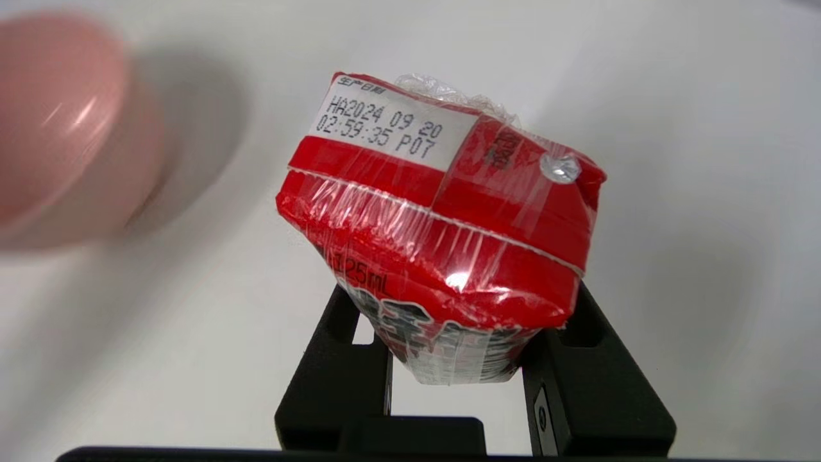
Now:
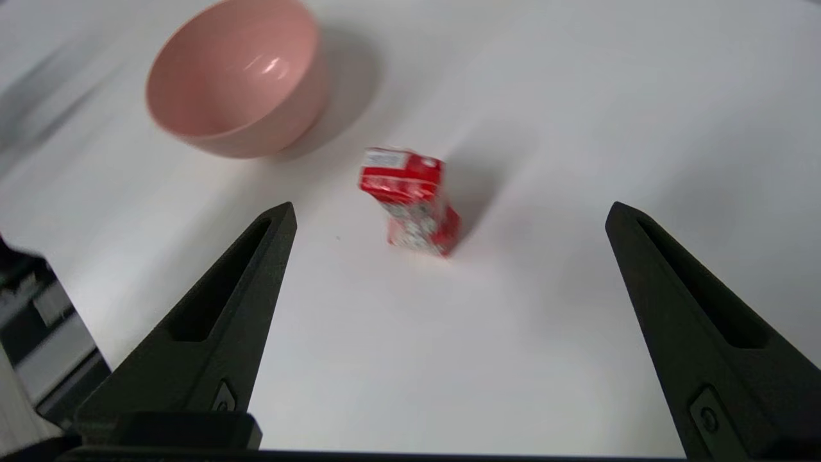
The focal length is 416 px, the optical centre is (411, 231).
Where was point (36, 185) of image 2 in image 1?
out of view
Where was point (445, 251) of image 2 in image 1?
hidden
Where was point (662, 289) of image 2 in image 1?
on the gripper
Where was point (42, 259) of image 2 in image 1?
out of view
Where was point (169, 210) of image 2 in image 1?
out of view
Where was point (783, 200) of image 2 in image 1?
[776, 237]
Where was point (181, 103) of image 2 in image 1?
out of view
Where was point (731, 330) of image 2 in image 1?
on the gripper
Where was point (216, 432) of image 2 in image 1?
on the gripper
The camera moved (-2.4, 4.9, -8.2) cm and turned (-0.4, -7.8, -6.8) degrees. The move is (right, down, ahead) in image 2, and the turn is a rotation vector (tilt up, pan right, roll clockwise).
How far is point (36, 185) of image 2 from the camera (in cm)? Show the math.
Same point in image 1: out of view, so can't triangulate
Estimated depth ≈ 43.1 cm
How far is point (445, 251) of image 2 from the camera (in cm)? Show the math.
Same point in image 1: hidden, so can't triangulate
Estimated depth ≈ 30.0 cm
